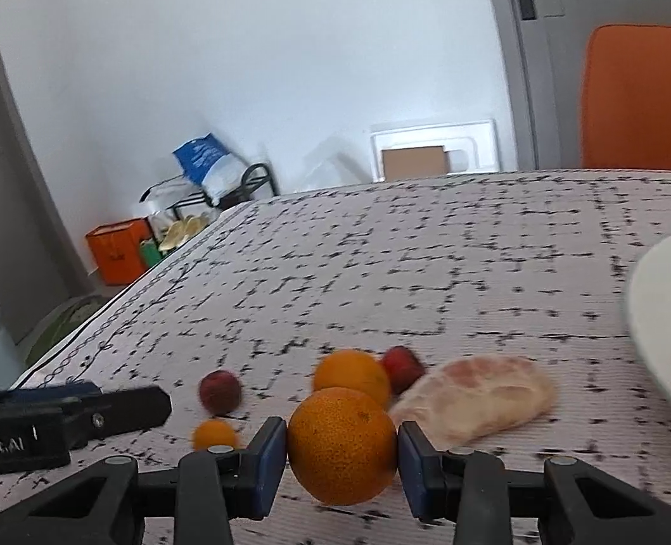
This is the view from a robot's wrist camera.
What's the z-distance of pixel 538,272 from the camera (feet)? -> 0.9
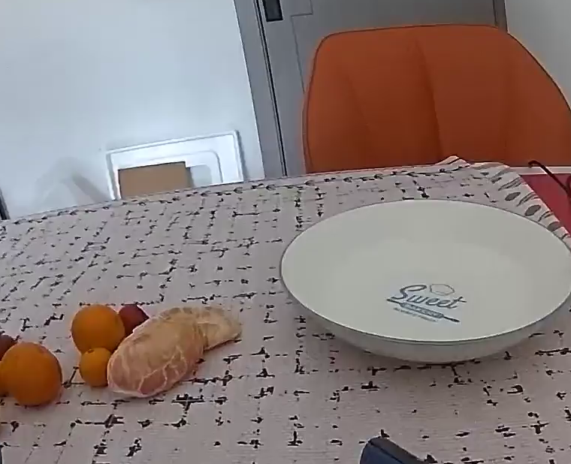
What's the z-distance of pixel 194,134 from the camera (feet)? -> 6.2
